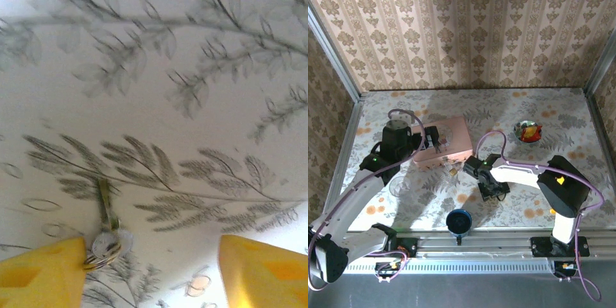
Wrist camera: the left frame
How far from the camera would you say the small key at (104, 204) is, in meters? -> ~0.086 meters.
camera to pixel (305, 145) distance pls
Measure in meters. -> ~0.092 meters.
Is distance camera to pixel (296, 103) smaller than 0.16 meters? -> Yes.
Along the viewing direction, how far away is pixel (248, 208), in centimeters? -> ~10.0 centimeters.
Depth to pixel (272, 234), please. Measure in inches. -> ~4.3 inches.
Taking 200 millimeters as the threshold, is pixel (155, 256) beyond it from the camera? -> No.
